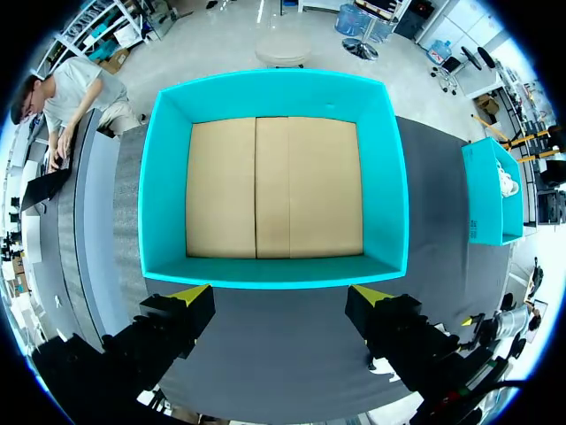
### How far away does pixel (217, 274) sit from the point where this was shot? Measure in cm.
23.4 cm

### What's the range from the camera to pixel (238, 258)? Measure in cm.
34.3 cm

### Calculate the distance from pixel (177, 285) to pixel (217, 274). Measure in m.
0.196 m

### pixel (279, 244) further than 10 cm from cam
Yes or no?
yes

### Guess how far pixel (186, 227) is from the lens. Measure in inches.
13.5 in

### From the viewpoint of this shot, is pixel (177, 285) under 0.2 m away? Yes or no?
no

